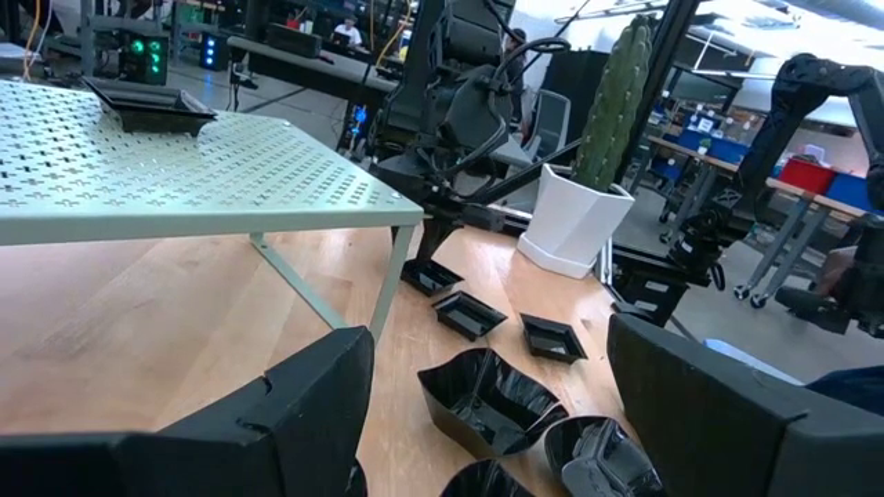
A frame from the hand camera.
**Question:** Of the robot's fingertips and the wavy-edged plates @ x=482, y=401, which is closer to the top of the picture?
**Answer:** The robot's fingertips.

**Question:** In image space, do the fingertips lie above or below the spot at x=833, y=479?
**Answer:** Above.

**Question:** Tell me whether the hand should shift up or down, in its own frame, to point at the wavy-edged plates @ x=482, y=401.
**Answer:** Down.

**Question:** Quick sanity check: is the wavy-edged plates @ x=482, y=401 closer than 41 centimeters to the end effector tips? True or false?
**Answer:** True.

